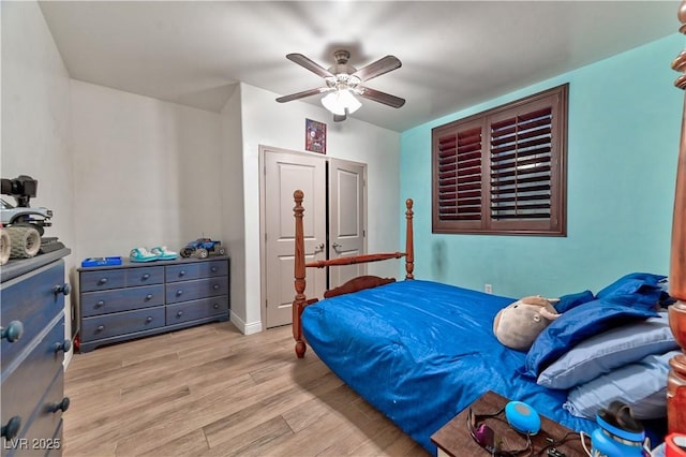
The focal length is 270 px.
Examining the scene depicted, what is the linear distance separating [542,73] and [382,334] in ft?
9.52

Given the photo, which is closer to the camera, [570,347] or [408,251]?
[570,347]

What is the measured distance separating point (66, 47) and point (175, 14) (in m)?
1.17

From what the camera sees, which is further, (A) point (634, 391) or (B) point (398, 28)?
(B) point (398, 28)

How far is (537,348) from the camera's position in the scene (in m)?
1.11

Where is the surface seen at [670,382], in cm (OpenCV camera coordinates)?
(82, 38, 66)

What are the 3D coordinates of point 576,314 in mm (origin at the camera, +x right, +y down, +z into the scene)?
(963, 356, 1099)

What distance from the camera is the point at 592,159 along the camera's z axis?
2.43 m

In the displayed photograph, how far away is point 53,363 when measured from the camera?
0.93m

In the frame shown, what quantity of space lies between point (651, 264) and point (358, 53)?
293 centimetres

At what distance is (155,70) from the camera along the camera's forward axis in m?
2.49

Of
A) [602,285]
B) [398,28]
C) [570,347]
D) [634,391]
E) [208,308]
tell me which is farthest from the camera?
[208,308]

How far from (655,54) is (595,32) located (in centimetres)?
56

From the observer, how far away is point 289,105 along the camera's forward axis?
3.08 m

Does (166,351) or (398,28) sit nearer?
(398,28)

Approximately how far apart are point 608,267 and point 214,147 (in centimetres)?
439

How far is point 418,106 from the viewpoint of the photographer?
3.29 metres

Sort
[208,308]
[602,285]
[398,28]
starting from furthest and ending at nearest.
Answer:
[208,308] → [602,285] → [398,28]

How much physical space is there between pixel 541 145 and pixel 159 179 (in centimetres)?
426

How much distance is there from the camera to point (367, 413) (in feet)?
5.38

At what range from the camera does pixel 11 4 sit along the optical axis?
147 centimetres

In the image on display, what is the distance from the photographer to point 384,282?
105 inches

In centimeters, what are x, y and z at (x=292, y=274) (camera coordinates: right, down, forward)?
(-60, 54, 313)
